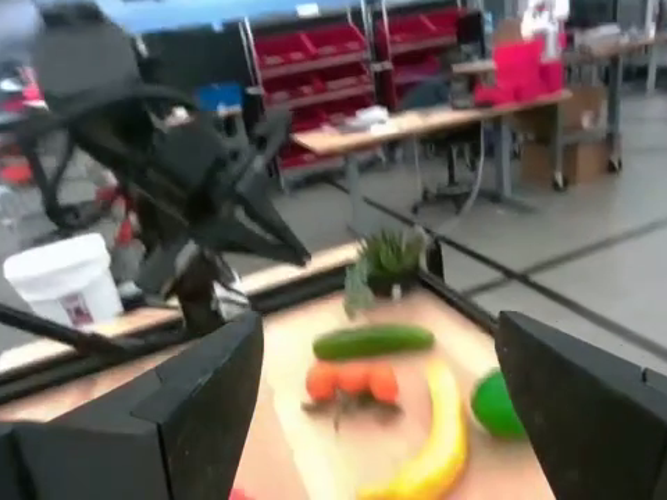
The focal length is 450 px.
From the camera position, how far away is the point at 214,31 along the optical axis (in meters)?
4.064

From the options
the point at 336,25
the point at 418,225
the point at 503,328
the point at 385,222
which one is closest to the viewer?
the point at 503,328

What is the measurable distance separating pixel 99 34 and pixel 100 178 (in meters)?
2.454

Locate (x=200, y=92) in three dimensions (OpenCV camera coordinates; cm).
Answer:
(-122.0, -144.8, 411.2)

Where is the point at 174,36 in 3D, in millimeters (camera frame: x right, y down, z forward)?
(-1426, -1908, 3997)

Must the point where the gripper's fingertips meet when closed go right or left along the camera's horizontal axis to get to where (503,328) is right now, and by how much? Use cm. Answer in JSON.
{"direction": "right", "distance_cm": 2.8}

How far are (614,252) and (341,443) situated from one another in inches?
97.21

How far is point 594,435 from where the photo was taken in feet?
0.234

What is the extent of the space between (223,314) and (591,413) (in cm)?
72.7

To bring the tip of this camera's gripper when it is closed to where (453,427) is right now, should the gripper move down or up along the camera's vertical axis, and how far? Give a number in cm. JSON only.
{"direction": "down", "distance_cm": 15.3}

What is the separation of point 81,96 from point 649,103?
6.614 meters

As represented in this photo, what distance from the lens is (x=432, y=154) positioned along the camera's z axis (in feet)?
11.675

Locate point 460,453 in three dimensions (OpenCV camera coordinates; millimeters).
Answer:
(118, 189, 412)

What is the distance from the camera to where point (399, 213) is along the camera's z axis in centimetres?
353.3

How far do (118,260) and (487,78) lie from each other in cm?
282.1

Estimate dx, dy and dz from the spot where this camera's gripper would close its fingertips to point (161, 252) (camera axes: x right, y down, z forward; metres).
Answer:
(-0.136, -0.017, 0.217)

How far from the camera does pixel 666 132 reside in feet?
13.961

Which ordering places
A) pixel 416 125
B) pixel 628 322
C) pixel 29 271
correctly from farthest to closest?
pixel 416 125
pixel 29 271
pixel 628 322

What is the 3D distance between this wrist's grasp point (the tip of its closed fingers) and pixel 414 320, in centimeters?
58.3

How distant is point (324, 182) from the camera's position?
4.803 m

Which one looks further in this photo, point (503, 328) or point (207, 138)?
point (207, 138)

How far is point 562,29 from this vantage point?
10.061ft

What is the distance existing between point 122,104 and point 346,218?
3.325 meters

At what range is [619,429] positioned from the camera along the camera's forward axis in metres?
0.066

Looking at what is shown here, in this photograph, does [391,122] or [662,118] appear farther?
[662,118]

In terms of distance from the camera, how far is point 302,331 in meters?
0.701

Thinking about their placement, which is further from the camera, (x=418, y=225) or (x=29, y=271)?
(x=418, y=225)
